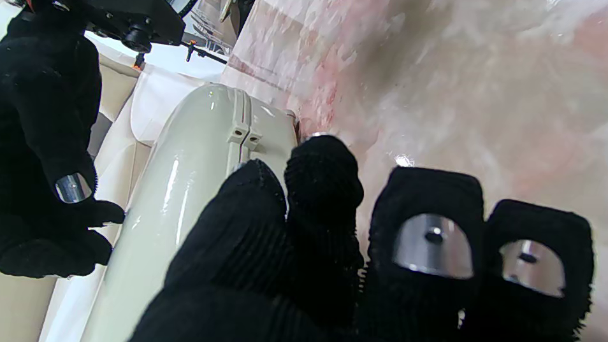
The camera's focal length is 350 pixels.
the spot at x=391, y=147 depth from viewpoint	20 centimetres
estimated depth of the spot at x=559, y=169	12 centimetres
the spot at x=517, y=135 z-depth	14 centimetres
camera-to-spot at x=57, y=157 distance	18 centimetres
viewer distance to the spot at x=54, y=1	20 centimetres
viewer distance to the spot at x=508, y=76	15 centimetres
